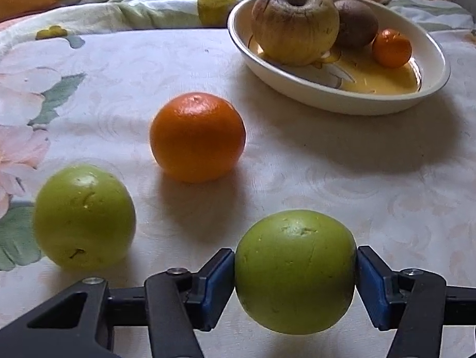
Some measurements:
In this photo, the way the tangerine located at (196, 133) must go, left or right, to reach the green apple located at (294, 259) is right.
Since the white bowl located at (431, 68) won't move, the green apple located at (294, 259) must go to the right in the image to meet it.
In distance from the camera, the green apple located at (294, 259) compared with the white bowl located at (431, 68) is closer.
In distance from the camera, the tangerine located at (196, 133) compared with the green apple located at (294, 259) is farther.
